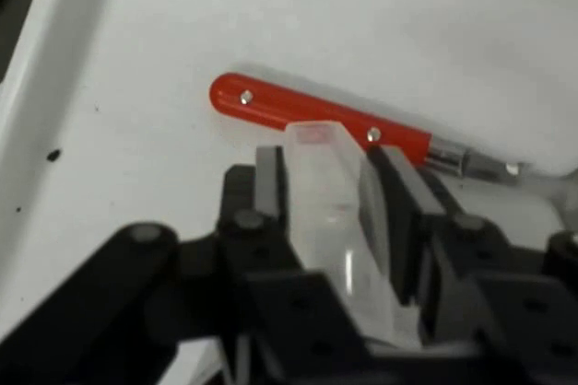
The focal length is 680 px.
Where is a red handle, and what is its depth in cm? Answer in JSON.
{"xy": [248, 99], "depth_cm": 25.9}
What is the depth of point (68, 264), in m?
0.290
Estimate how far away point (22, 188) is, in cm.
29.4
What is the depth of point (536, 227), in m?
0.241
